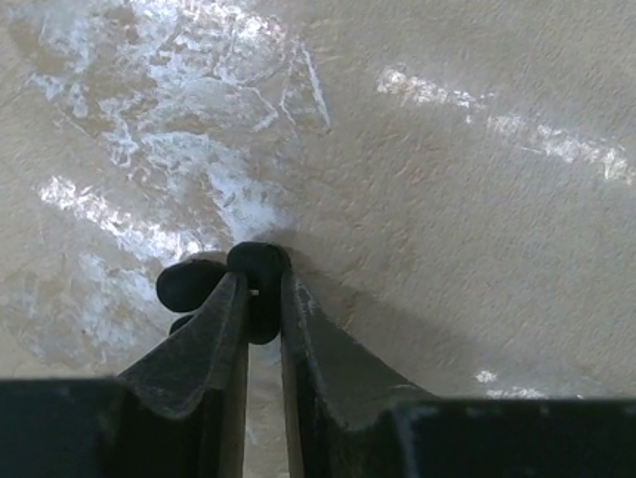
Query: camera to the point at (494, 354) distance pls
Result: 156mm.
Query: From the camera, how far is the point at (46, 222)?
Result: 168mm.
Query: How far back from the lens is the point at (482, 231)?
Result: 151mm.
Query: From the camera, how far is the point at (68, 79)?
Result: 160mm.
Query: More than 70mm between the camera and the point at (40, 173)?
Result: Yes.
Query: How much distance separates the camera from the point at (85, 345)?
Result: 172mm.
